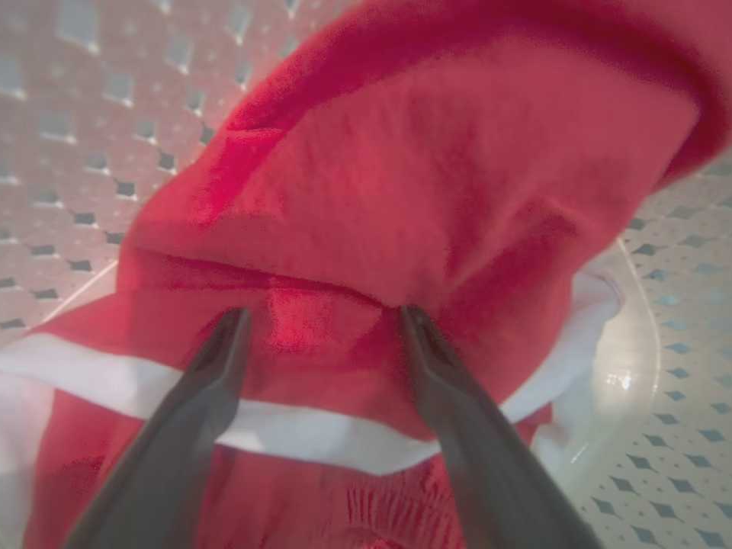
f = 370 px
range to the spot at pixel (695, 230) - 130 mm
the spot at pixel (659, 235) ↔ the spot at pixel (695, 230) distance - 11 mm
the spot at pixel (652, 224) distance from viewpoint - 141 mm
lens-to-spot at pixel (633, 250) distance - 151 mm
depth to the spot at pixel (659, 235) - 141 mm
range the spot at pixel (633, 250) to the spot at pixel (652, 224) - 14 mm
